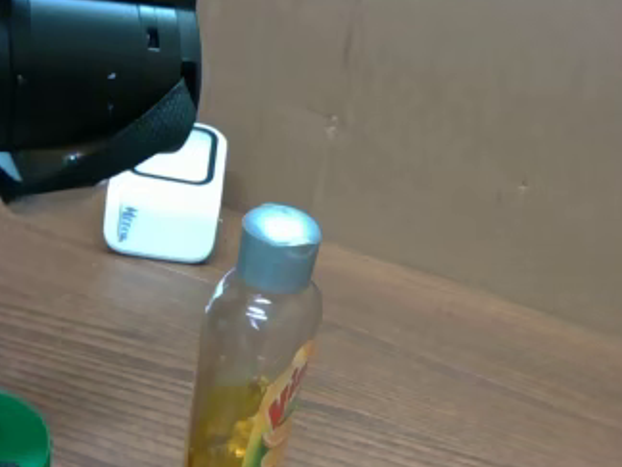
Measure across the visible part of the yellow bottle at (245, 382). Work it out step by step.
True size ~ 4.0 cm
Endpoints: (199, 371), (294, 394)
Size in the image = sqrt((294 - 199)**2 + (394 - 371)**2) = 98 px
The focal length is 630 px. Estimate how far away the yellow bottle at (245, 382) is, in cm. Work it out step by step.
Depth = focal length * true size / size in the image = 630 * 4.0 / 98 = 25.7 cm
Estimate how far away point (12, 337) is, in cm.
39.0
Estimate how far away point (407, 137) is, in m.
0.60
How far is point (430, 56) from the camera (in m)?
0.57
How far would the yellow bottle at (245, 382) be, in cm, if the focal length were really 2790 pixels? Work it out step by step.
Depth = focal length * true size / size in the image = 2790 * 4.0 / 98 = 113.9 cm
